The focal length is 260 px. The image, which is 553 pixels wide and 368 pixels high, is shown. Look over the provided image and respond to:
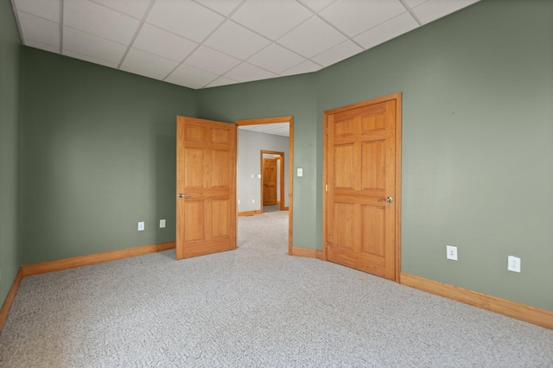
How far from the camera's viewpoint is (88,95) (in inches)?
134

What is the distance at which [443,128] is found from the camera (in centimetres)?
247

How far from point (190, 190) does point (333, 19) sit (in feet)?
8.86

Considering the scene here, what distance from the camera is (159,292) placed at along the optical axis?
2.53 metres

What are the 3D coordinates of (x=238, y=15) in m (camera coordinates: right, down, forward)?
(-0.35, -1.54, 2.36)

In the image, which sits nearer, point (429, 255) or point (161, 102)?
point (429, 255)

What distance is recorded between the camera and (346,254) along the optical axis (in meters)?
3.30

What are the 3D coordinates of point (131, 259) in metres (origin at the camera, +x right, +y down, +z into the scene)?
(-2.01, 1.05, 3.58)

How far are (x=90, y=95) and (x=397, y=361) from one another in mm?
4318

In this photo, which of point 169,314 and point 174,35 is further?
point 174,35

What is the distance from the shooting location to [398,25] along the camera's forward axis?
2518 mm

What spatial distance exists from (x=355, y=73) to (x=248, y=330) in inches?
118

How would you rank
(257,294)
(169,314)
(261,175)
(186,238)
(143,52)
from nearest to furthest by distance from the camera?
(169,314) < (257,294) < (143,52) < (186,238) < (261,175)

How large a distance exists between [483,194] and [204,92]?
160 inches

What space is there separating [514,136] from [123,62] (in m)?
4.29

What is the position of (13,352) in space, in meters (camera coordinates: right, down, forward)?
(-1.66, 1.06, 1.63)

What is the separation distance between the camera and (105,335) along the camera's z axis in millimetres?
1814

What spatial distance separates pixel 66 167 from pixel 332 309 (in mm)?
3507

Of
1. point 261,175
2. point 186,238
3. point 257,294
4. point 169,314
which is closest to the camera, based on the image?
point 169,314

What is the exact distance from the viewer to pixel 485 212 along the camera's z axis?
2219 mm

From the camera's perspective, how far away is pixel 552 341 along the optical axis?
1.75 m

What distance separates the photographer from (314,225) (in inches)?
144
